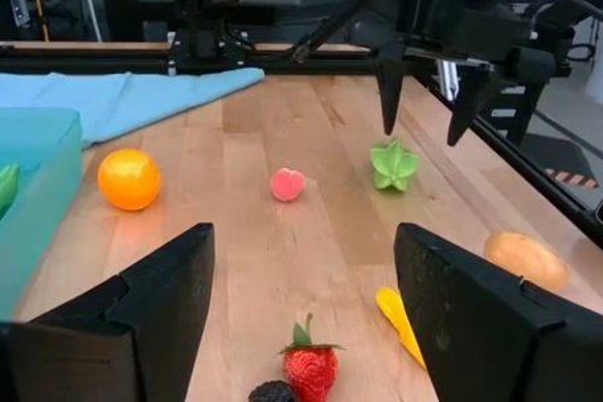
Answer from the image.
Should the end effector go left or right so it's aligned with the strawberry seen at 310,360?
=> Right.
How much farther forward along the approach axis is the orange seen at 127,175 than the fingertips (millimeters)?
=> 250 mm.
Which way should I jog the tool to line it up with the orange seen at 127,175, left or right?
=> Left.
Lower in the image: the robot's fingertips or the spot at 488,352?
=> The spot at 488,352.
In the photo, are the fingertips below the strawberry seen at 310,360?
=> No.
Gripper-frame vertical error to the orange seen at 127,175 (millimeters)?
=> 77 mm down.
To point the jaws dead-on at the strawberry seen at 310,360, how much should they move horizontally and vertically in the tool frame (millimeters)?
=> 13 mm right, then 131 mm down.
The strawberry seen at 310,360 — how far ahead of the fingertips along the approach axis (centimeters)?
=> 9.6 cm.
